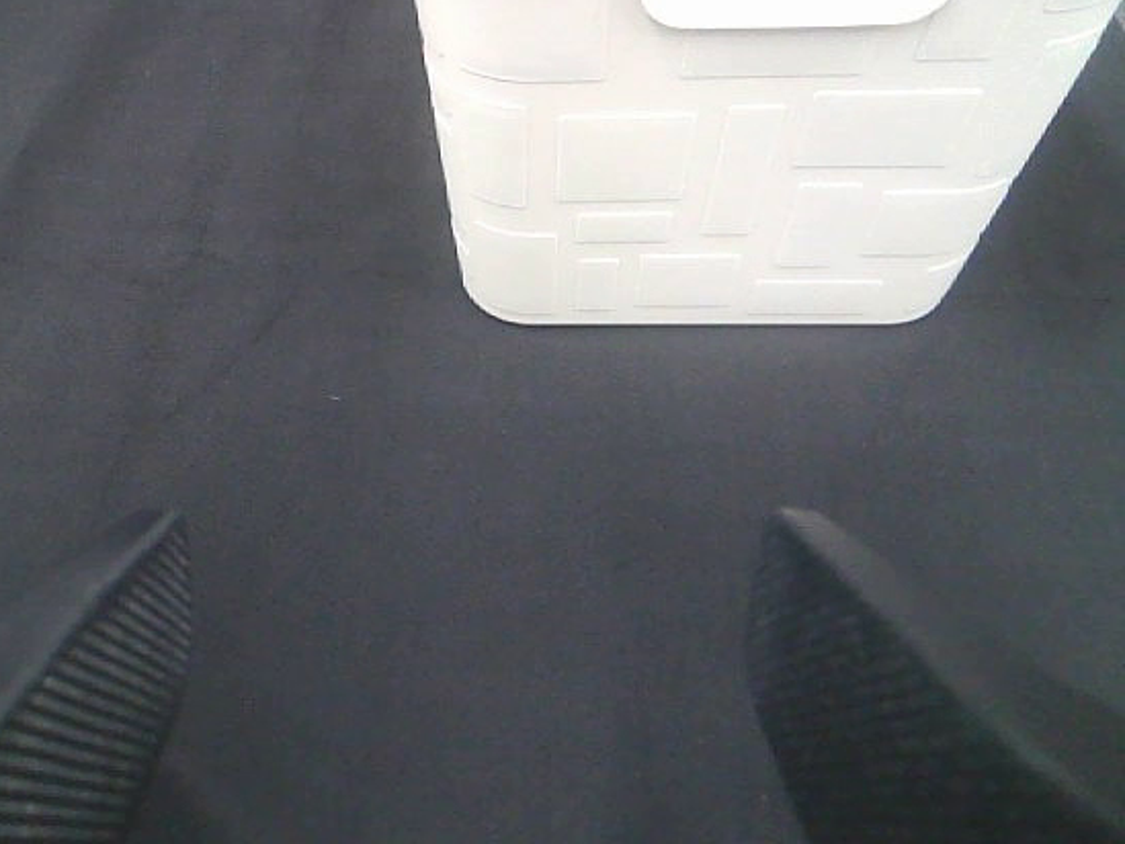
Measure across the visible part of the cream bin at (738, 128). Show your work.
Actual span ≈ 22.3 cm
Opposite edges: (431, 93), (1068, 93)
Span in pixels = 1068 - 431 = 637 px
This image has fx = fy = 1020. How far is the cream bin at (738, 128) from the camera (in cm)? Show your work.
Distance from the camera = focal length · actual span / span in pixels = 1020 · 22.3 / 637 = 35.7 cm
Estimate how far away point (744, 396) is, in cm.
45.3
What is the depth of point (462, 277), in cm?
50.8
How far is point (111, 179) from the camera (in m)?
0.56
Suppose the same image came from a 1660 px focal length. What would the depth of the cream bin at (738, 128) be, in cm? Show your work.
Distance from the camera = focal length · actual span / span in pixels = 1660 · 22.3 / 637 = 58.1 cm
